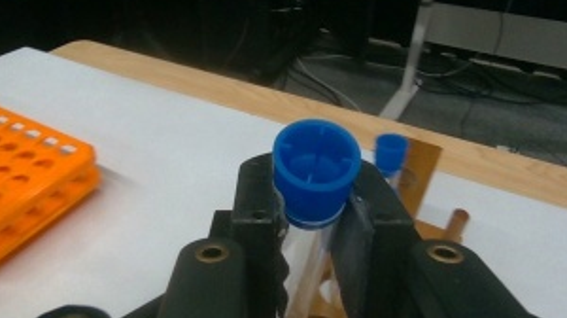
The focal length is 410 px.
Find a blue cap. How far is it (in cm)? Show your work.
Pixel: (316, 148)
Edge pixels: (316, 120), (316, 226)
Span in the image = 226 − 120 = 106 px
True span ≈ 2.3 cm
Distance = focal length × true span / span in the image = 410 × 2.3 / 106 = 8.9 cm
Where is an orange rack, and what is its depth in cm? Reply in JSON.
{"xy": [17, 171], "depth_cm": 31.2}
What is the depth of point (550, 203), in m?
0.379
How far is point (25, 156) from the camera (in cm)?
33.3
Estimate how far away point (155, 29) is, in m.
1.637
